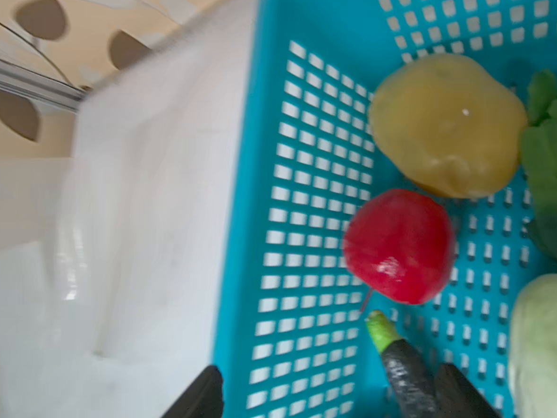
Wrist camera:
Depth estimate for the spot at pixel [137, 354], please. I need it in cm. 40.0
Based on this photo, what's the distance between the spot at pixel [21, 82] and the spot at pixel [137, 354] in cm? 49.2
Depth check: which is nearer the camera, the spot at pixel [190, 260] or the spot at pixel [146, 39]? spot at pixel [190, 260]
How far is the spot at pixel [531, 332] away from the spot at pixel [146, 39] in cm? 56.5
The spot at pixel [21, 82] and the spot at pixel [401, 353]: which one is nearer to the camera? spot at pixel [401, 353]
